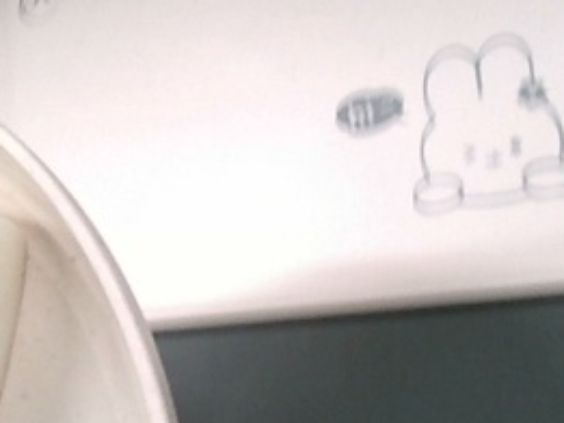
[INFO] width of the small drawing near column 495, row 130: 5 cm.
